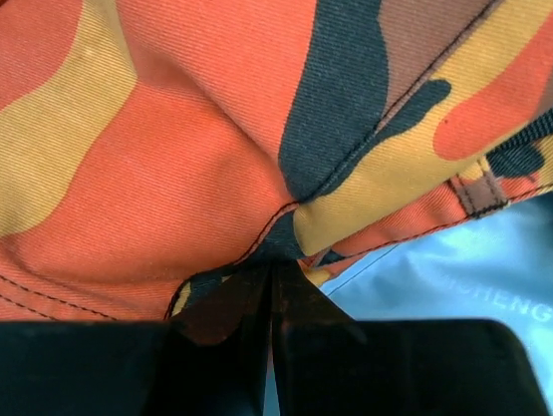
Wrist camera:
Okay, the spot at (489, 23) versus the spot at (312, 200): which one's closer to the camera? In this photo, of the spot at (489, 23) and the spot at (312, 200), the one closer to the camera is the spot at (489, 23).
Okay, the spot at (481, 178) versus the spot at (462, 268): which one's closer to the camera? In this photo, of the spot at (481, 178) and the spot at (462, 268), the one closer to the camera is the spot at (481, 178).
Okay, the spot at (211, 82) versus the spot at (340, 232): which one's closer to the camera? In this photo, of the spot at (211, 82) and the spot at (340, 232), the one closer to the camera is the spot at (211, 82).
